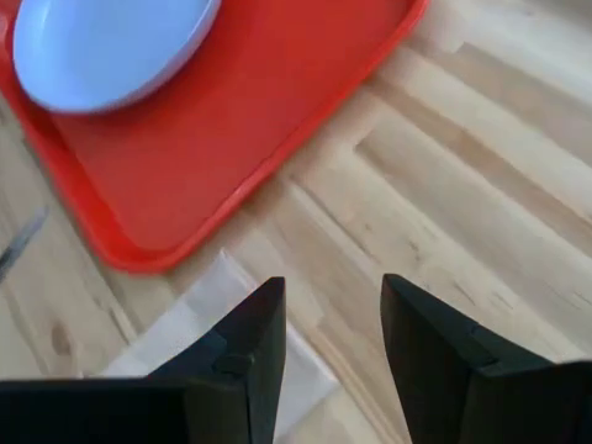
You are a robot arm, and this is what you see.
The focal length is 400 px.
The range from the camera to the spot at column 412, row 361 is 80 mm.
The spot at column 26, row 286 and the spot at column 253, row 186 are 251 mm apart.
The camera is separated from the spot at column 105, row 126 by 388 mm.
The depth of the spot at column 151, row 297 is 321 mm.
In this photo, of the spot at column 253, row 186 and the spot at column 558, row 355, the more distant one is the spot at column 253, row 186.
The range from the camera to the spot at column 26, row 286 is 370 mm.
